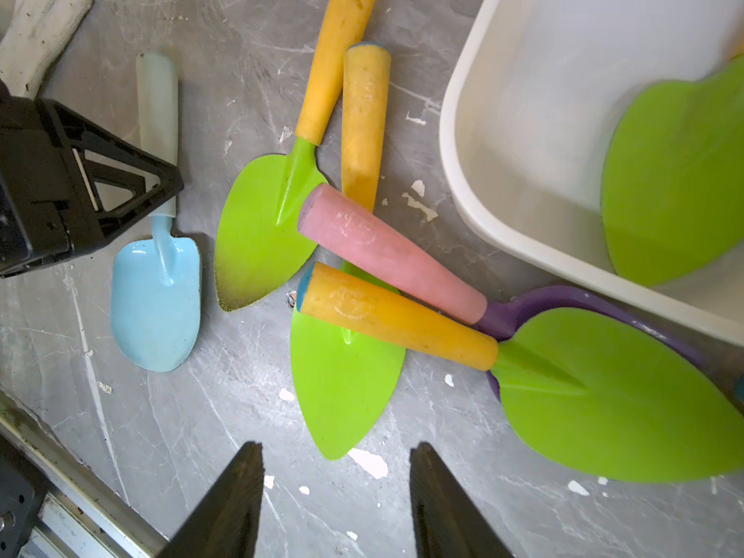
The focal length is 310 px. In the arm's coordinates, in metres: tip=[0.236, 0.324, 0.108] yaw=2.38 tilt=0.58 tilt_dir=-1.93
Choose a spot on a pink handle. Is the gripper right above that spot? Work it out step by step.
Pink handle: at (338, 225)
Spot straight below the gripper: (367, 382)
Offset right in the image ≈ -0.007 m
Offset up in the image ≈ 0.077 m
Image right, in the arm's axes = (cos(yaw), sin(yaw)) = (cos(2.38), sin(2.38)) = (-0.724, 0.690)
Image up, in the arm's axes = (-sin(yaw), cos(yaw)) = (-0.690, -0.724)
Move = offset right × image right + offset up × image up = -0.007 × (-0.724, 0.690) + 0.077 × (-0.690, -0.724) = (-0.048, -0.061) m
Target = tip + move = (0.236, 0.324) + (-0.048, -0.061) = (0.188, 0.263) m
Distance to move = √((-0.048)² + (-0.061)²) = 0.078 m
Lined up (within 0.02 m)? 0.078 ≥ 0.02, so no
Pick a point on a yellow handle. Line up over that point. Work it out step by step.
Yellow handle: at (366, 64)
Spot straight below the gripper: (367, 382)
Offset right in the image ≈ 0.003 m
Offset up in the image ≈ 0.159 m
Image right, in the arm's axes = (cos(yaw), sin(yaw)) = (cos(2.38), sin(2.38)) = (-0.724, 0.690)
Image up, in the arm's axes = (-sin(yaw), cos(yaw)) = (-0.690, -0.724)
Move = offset right × image right + offset up × image up = 0.003 × (-0.724, 0.690) + 0.159 × (-0.690, -0.724) = (-0.112, -0.113) m
Target = tip + move = (0.236, 0.324) + (-0.112, -0.113) = (0.124, 0.211) m
Distance to move = √((-0.112)² + (-0.113)²) = 0.159 m
Lined up before moving (within 0.02 m)? 0.159 ≥ 0.02, so no
